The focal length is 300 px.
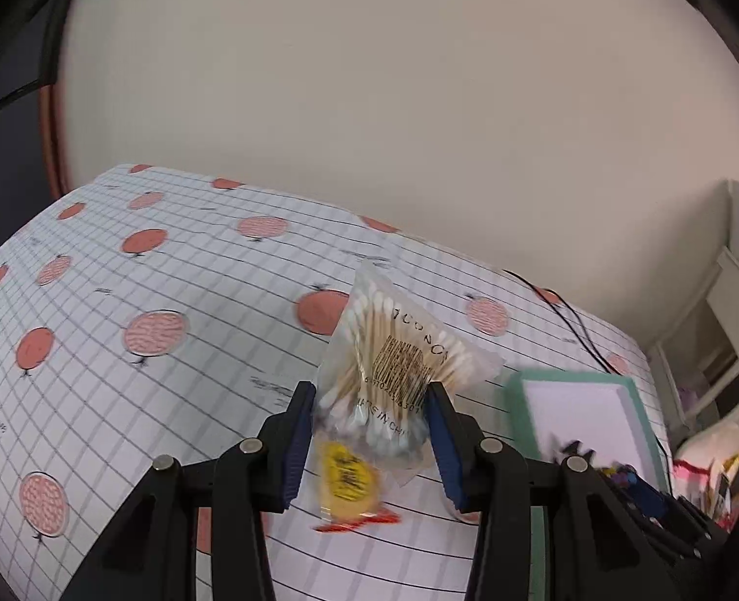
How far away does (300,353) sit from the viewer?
260mm

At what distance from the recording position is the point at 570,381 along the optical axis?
277 mm

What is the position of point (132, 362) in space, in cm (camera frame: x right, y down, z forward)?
(-21.5, 5.4, 20.4)

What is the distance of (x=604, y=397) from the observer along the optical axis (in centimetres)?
28.7

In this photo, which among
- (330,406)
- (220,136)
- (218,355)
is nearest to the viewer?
(330,406)

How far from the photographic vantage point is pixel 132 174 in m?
0.472

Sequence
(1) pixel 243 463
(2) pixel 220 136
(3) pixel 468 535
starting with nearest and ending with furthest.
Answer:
(1) pixel 243 463
(3) pixel 468 535
(2) pixel 220 136

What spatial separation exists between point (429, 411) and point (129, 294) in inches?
12.97

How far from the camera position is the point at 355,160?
0.454 metres

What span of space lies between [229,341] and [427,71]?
435 mm

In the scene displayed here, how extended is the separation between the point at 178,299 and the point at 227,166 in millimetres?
381

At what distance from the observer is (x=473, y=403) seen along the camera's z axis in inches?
10.16

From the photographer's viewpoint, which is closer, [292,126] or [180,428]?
[180,428]

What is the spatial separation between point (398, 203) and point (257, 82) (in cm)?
34.6

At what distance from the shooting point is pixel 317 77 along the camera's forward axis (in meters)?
0.381

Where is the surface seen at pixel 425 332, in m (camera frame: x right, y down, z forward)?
(0.026, 0.015, 0.137)

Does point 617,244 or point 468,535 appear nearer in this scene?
point 468,535

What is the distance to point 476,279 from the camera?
1.335ft

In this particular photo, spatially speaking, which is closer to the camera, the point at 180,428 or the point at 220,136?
the point at 180,428

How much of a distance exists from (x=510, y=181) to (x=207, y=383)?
0.470 meters

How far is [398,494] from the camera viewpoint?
0.607 ft

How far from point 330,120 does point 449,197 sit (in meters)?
0.230

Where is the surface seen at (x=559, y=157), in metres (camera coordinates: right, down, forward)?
(0.284, -0.218, 0.347)
